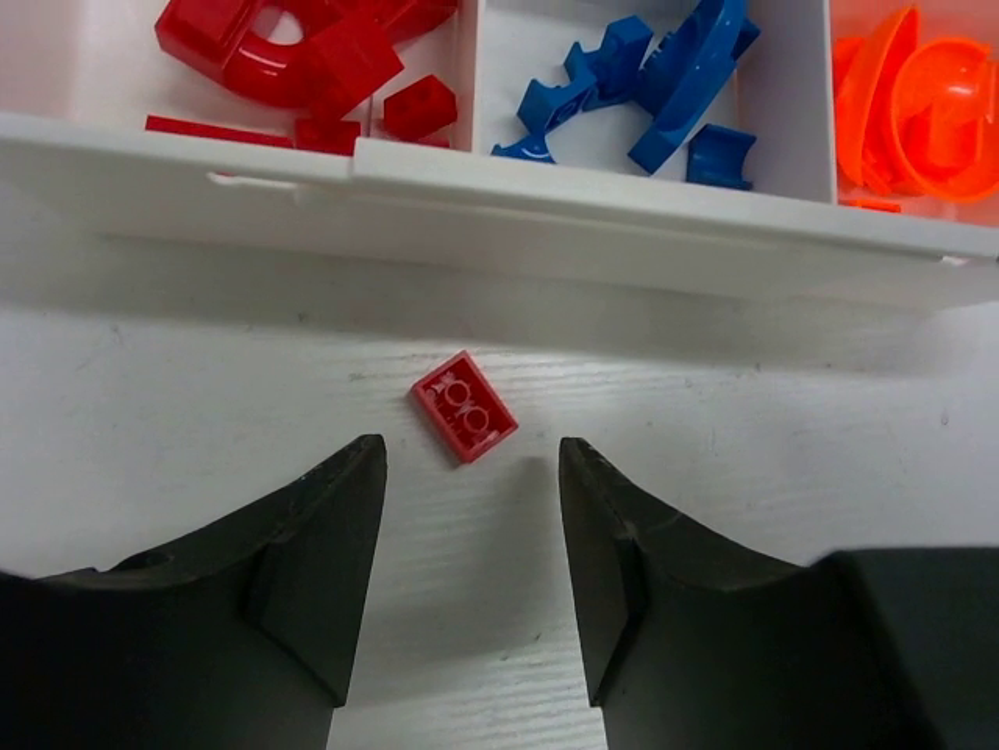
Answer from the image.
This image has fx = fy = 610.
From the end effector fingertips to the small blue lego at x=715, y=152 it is 109 millimetres.
